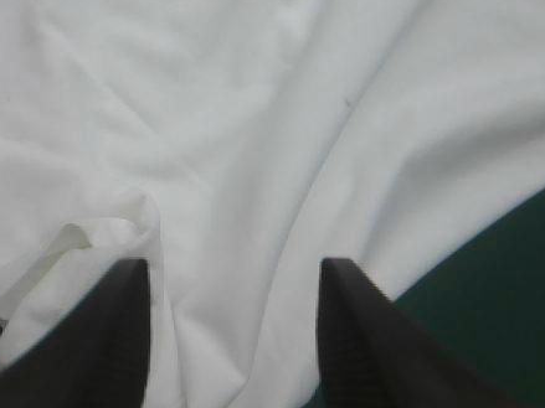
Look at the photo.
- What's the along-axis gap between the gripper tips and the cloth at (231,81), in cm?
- 20.7 cm.
